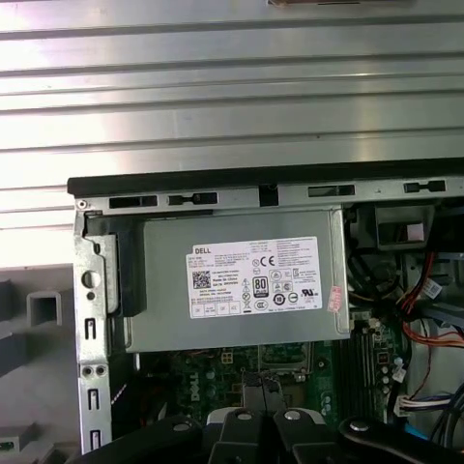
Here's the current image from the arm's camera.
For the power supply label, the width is 4.1 cm.
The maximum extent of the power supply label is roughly 7.7 cm.
